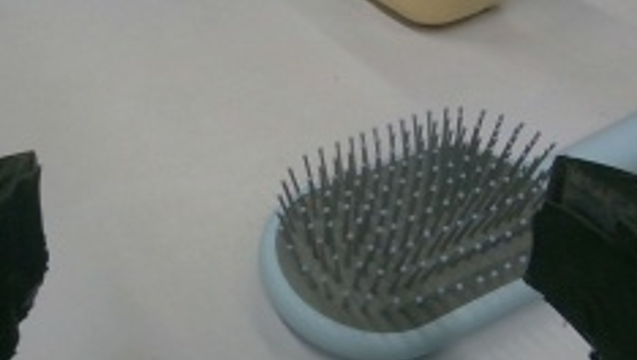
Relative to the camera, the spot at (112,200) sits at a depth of 22.4cm.
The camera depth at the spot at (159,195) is 23.0cm.
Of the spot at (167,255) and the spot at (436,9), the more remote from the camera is the spot at (436,9).
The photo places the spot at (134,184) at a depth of 23.2cm.
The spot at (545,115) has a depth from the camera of 30.8cm.
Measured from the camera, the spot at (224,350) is 19.0cm away.
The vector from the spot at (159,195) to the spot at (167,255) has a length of 3.0cm.
